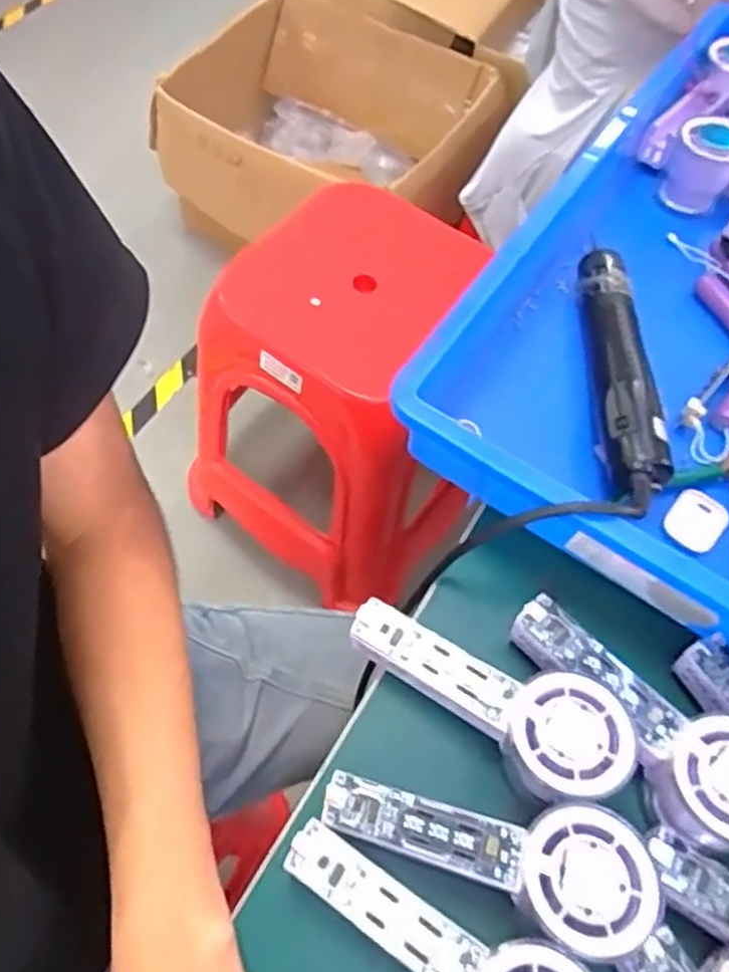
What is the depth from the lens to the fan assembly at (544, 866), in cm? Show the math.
Opposite edges: (337, 770), (649, 933)
Real size across the line of sight ≈ 16.5 cm
Apparent size = √((649 − 337)² + (933 − 770)²) = 352 px
Focal length ≈ 740 px
Depth = focal length × real size ÷ apparent size = 740 × 16.5 ÷ 352 = 34.7 cm
